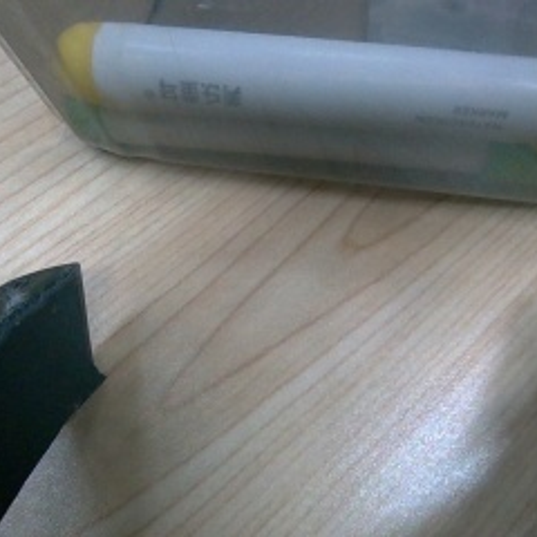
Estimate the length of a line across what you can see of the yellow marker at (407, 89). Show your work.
Physical span ≈ 1.4 cm
Edges: (405, 131), (411, 48)
Apparent span = √((411 - 405)² + (131 - 48)²) = 83 px
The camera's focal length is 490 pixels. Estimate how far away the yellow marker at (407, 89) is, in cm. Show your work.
Distance from the camera = focal length · physical span / apparent span = 490 · 1.4 / 83 = 8.3 cm
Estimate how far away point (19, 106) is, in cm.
12.5
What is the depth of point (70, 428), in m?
0.093
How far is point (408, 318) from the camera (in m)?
0.103
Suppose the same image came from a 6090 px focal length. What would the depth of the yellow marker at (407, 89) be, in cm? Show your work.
Distance from the camera = focal length · physical span / apparent span = 6090 · 1.4 / 83 = 102.7 cm
